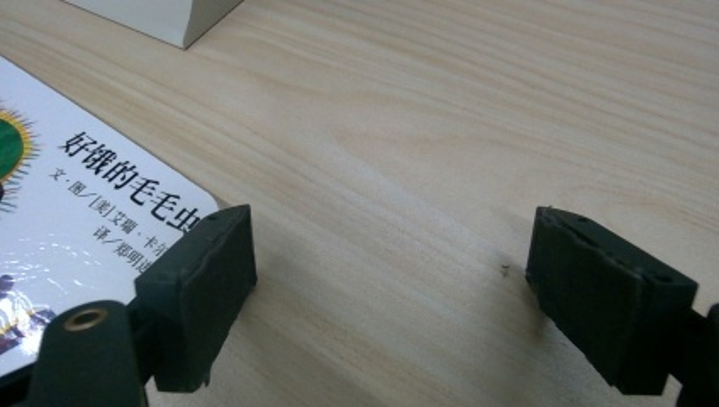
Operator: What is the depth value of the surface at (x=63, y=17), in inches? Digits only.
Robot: 6.3
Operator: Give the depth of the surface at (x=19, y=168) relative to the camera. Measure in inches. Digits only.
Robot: 4.7
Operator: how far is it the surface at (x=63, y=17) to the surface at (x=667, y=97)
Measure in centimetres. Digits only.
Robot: 24.9
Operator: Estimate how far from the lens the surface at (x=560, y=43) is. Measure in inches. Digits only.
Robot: 6.0
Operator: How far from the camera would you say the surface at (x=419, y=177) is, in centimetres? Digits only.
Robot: 11.8
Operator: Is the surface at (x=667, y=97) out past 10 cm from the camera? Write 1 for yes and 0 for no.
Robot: 1
